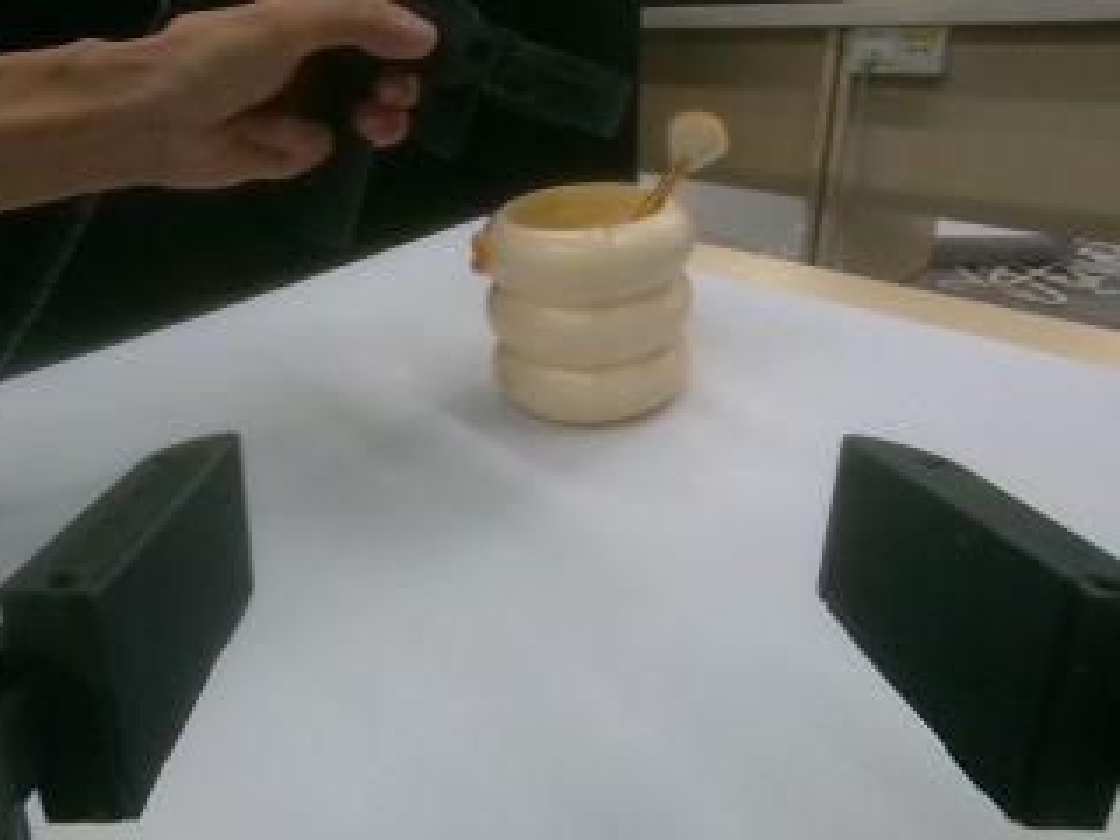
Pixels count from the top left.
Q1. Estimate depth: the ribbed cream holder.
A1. ~34.0 centimeters

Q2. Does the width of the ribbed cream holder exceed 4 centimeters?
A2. yes

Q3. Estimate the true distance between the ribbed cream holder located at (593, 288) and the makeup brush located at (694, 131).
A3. ~10.5 centimeters

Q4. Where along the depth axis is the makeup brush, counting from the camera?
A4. ~37.3 centimeters

